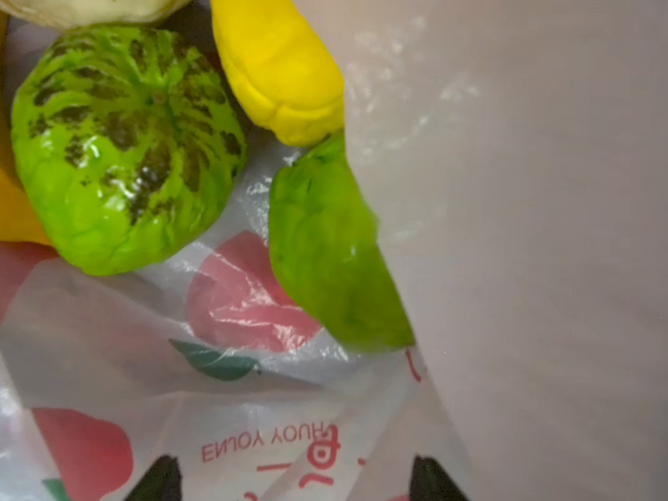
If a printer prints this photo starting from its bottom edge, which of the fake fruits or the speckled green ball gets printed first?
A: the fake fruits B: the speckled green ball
B
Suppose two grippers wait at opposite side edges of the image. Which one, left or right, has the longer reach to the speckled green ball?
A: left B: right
B
